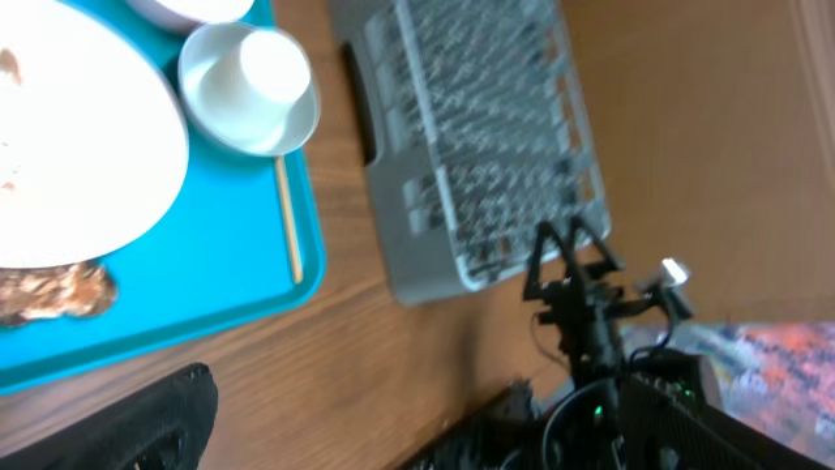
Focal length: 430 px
1. How far are the tips of the gripper jaws from the teal tray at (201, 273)? [cm] Roughly is fine.
31 centimeters
2. if the hand moves 60 centimeters straight ahead, does it still fall short of the thin wooden stick
Return a boolean.
false
3. Is the white plate at (97, 145) leftward or rightward of the gripper?
left
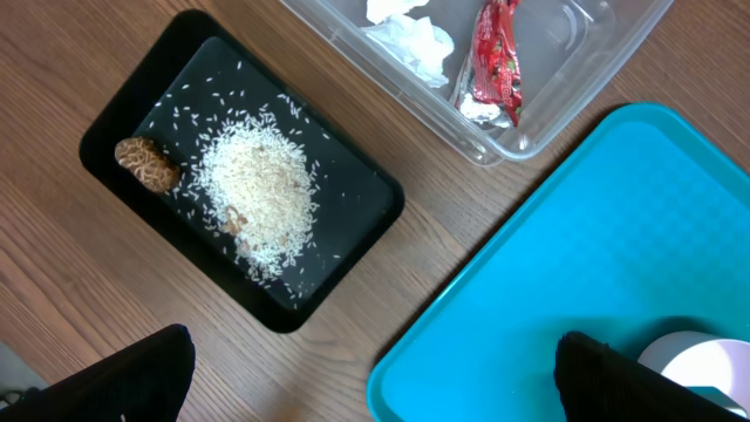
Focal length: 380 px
4. How far are the tips of the gripper jaws from the teal tray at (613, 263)? [cm] Roughly is fine.
37 centimeters
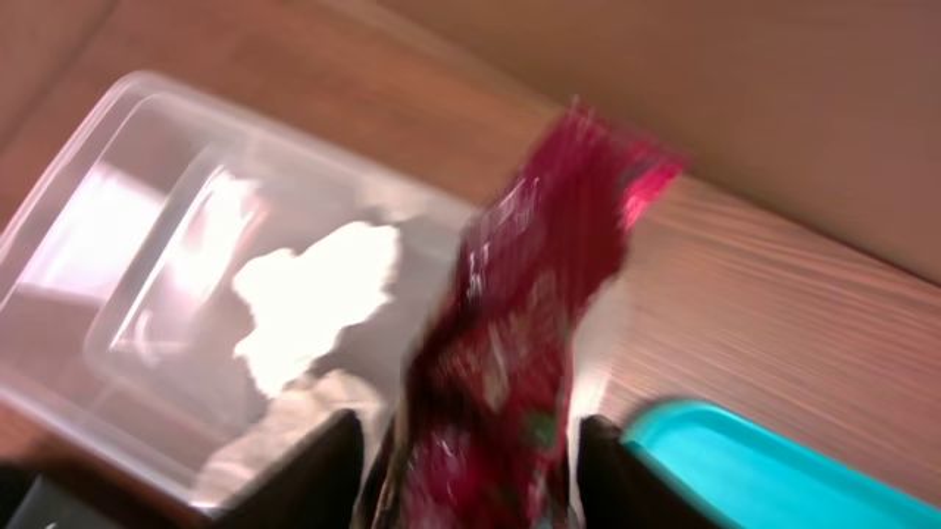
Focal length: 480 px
5. How far are the tips of the gripper jaws from the teal tray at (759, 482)? [cm] Roughly is fine.
30 centimeters
